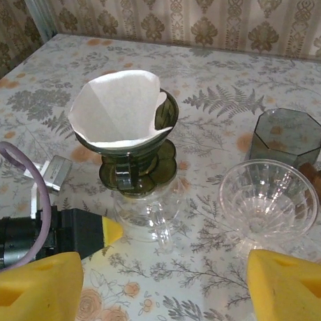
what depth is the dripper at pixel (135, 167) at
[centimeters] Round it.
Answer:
The dripper at pixel (135, 167) appears at a camera distance of 26 centimeters.
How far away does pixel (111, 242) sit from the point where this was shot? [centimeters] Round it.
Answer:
Pixel (111, 242) has a depth from the camera of 32 centimeters.
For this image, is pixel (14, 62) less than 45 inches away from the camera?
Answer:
yes
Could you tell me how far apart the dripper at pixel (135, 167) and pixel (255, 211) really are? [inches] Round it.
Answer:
A string stretched from the dripper at pixel (135, 167) to pixel (255, 211) would measure 7 inches.
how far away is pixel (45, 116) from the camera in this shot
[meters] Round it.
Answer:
Relative to the camera, pixel (45, 116) sits at a depth of 0.57 meters.
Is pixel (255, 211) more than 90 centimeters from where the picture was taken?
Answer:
no
